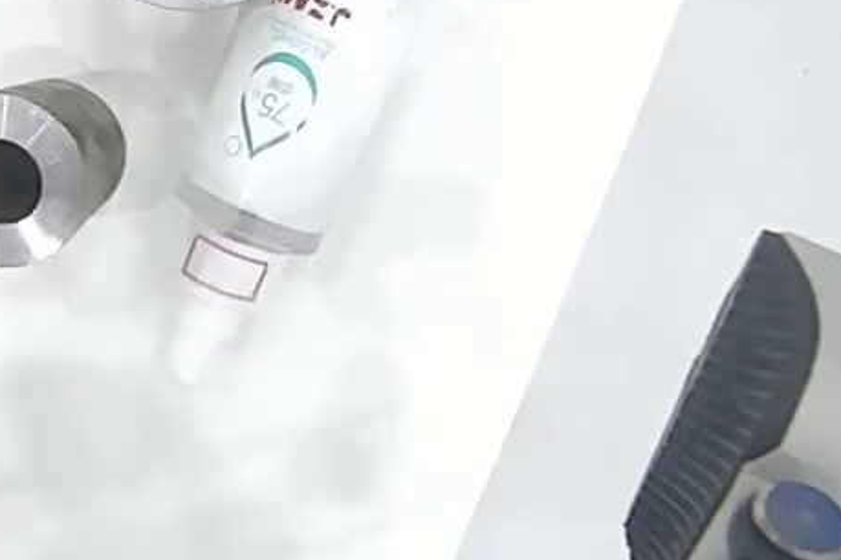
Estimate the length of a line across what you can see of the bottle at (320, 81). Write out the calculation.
Physical span ≈ 3.9 cm
Edge pixels: (231, 40), (382, 110)
Span in pixels = √((382 − 231)² + (110 − 40)²) = 166 px
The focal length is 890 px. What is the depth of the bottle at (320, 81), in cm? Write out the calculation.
Depth = focal length × physical span / span in pixels = 890 × 3.9 / 166 = 20.9 cm
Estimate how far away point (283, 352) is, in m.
0.25
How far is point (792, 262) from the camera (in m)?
0.09
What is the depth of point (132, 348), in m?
0.25
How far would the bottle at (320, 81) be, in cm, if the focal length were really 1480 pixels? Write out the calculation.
Depth = focal length × physical span / span in pixels = 1480 × 3.9 / 166 = 34.8 cm
